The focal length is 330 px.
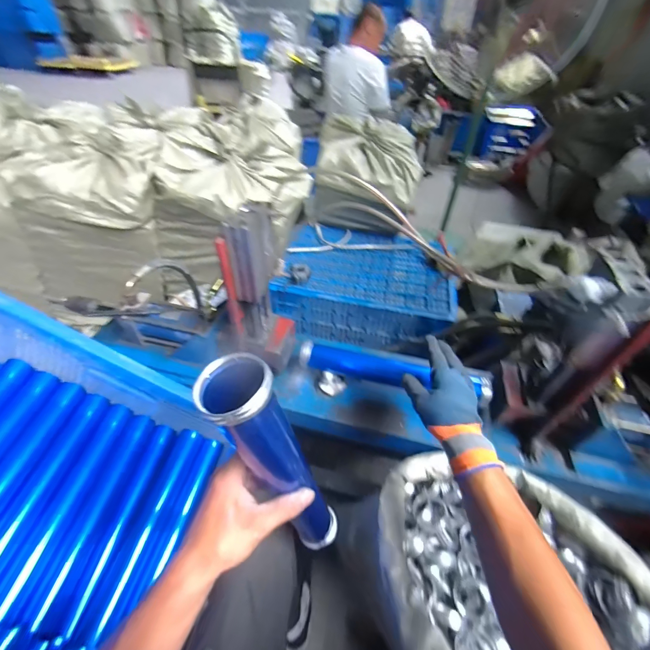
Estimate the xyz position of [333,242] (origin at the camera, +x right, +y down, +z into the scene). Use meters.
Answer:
(0.033, -0.322, 1.277)

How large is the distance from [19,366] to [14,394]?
2.40 inches

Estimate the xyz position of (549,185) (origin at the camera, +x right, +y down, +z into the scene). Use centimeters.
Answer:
(142.6, -88.9, 209.0)

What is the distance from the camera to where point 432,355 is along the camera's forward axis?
490mm

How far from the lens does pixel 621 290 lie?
38.6 centimetres

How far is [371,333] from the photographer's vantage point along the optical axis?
1124mm

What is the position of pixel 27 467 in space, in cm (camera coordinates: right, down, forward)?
(-53.6, 25.7, 59.2)

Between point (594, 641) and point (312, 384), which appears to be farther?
point (312, 384)

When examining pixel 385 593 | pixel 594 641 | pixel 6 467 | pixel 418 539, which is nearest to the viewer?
pixel 594 641

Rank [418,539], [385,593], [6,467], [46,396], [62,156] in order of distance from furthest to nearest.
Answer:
[62,156] > [46,396] > [6,467] > [418,539] > [385,593]

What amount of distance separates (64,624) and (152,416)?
35.0cm

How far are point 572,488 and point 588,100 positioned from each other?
225.4cm

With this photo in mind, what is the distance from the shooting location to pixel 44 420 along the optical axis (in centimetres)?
64.3

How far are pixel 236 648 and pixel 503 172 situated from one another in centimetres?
289.3

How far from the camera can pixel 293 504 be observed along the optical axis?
12.99 inches

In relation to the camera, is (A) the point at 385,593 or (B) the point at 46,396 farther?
(B) the point at 46,396

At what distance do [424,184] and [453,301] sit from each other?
121.9cm

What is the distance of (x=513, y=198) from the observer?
7.904 feet

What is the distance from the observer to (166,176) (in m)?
0.928

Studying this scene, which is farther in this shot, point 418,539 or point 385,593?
point 418,539

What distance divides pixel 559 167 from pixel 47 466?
2.687 m

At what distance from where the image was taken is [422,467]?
0.572m

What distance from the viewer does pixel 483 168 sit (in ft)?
7.844
